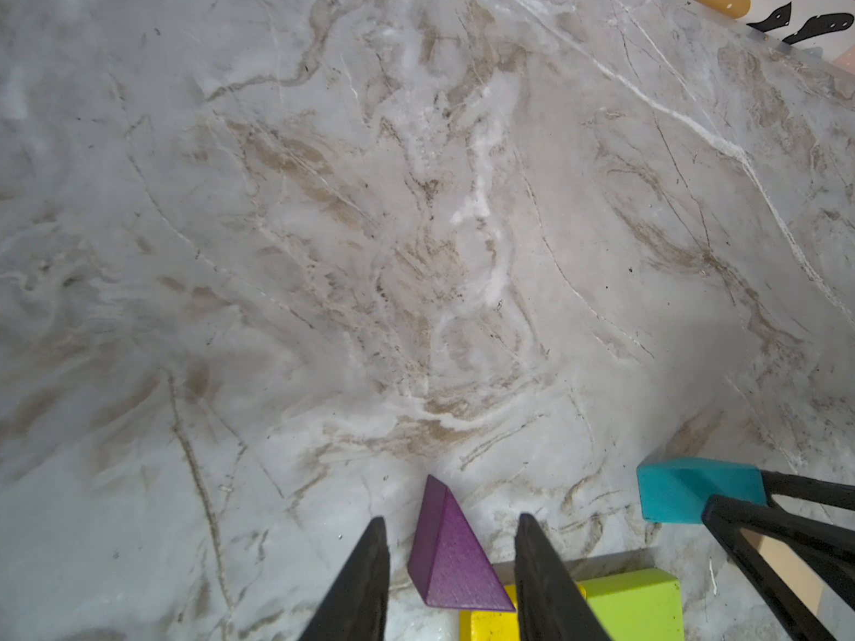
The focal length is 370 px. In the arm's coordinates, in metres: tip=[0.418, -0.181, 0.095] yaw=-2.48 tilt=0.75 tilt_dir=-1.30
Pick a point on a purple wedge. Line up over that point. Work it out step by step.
Purple wedge: at (452, 558)
Where the gripper would land: (392, 479)
Offset right in the image ≈ 0.019 m
Offset up in the image ≈ -0.024 m
Image right, in the arm's axes = (cos(yaw), sin(yaw)) = (cos(-2.48), sin(-2.48)) = (-0.789, -0.614)
Image up, in the arm's axes = (-sin(yaw), cos(yaw)) = (0.614, -0.789)
Move = offset right × image right + offset up × image up = 0.019 × (-0.789, -0.614) + (-0.024) × (0.614, -0.789) = (-0.030, 0.007) m
Target = tip + move = (0.418, -0.181) + (-0.030, 0.007) = (0.388, -0.174) m
Distance to move = √((-0.030)² + 0.007²) = 0.031 m
Lined up before moving (within 0.02 m)? 0.031 ≥ 0.02, so no
